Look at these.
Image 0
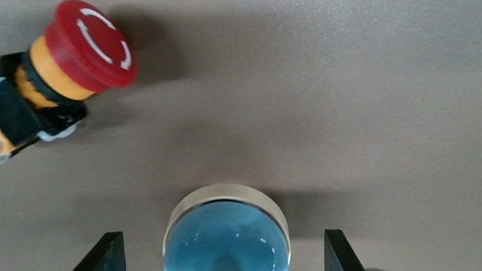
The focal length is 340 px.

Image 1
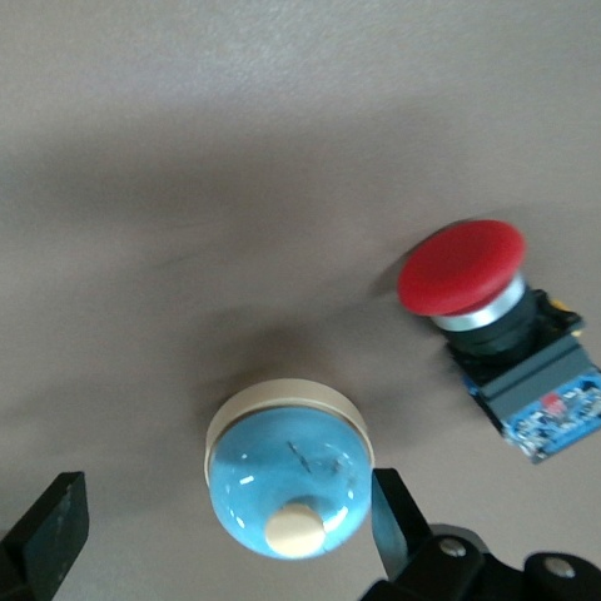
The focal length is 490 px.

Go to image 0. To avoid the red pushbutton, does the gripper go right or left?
right

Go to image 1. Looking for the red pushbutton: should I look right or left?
right

